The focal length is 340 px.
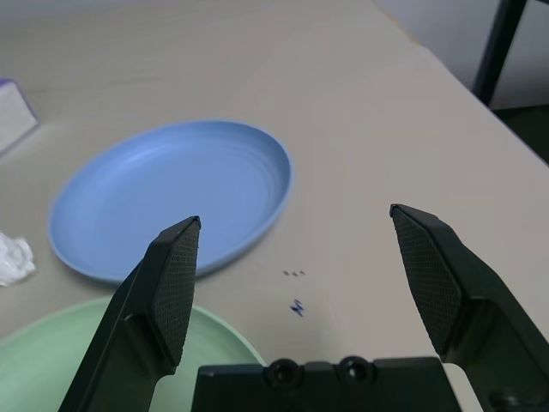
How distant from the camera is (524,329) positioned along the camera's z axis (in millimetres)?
68

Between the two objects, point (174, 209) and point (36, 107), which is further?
point (36, 107)

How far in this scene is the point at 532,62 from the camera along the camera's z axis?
3.342 feet

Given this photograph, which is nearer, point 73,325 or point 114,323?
point 114,323

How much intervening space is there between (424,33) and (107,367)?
1.156 metres

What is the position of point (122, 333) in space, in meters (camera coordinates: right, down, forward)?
(-0.033, 0.029, 0.076)

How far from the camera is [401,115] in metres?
0.355

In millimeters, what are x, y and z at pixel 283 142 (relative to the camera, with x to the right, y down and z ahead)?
(14, -62, 339)

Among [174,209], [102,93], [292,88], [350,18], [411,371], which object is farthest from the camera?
[350,18]

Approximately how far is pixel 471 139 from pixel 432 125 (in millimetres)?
39

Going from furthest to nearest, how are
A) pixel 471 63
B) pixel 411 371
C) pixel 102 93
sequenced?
pixel 471 63 > pixel 102 93 > pixel 411 371

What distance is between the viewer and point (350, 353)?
0.175 meters

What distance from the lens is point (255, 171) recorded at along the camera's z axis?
29.4cm

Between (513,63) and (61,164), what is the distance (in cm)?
122.7

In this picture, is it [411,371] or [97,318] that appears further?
[97,318]

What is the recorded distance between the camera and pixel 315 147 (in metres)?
0.327

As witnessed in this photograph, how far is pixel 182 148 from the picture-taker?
1.092 feet

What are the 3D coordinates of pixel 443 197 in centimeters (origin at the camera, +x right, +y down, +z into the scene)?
(13.3, -0.5, 25.6)

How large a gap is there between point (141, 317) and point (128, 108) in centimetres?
42.7

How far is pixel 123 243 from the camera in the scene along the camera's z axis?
0.254 meters

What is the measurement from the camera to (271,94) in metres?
0.425

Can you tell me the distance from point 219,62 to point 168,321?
1.696 ft

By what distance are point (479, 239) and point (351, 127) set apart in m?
0.172
